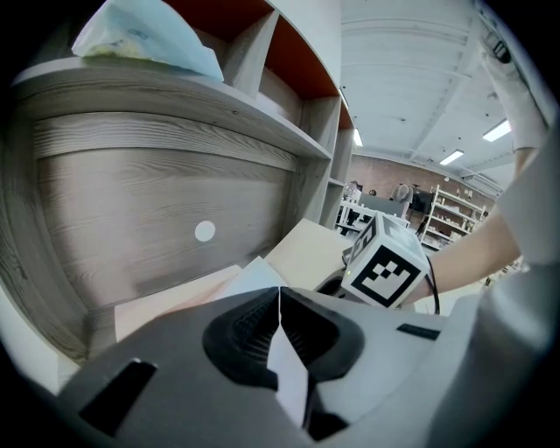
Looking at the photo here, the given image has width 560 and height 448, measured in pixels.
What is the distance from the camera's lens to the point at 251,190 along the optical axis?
1.119 ft

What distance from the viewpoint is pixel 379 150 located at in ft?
12.200

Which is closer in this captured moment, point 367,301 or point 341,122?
point 367,301

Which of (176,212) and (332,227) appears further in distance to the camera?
(332,227)

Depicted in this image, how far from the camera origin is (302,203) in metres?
0.449

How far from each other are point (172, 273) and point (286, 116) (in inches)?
20.40

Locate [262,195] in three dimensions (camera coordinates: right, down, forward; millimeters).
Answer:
(-52, -84, 380)

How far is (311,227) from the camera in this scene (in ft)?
1.355

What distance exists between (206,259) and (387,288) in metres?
0.348

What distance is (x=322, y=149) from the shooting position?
29.5 centimetres

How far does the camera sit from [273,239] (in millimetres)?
500

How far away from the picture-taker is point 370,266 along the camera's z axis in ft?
0.348

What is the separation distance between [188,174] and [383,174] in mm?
5590

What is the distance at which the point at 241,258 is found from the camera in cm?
39.6

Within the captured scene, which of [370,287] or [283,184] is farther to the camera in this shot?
[283,184]

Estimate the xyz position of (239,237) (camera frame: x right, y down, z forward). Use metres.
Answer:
(-0.117, 0.038, 0.361)

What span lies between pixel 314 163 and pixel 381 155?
17.469 feet
